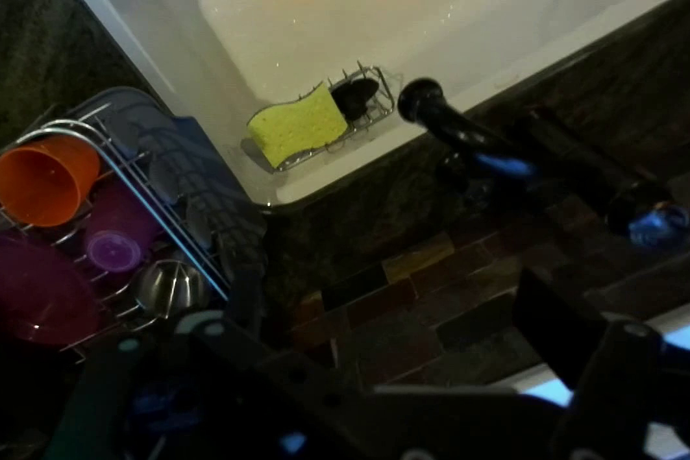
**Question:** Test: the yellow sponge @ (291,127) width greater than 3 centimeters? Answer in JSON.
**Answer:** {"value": true}

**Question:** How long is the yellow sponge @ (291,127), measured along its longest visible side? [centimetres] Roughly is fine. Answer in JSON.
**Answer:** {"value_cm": 11}

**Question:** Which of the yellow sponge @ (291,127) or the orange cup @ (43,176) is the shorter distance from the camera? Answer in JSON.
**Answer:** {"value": "orange cup"}

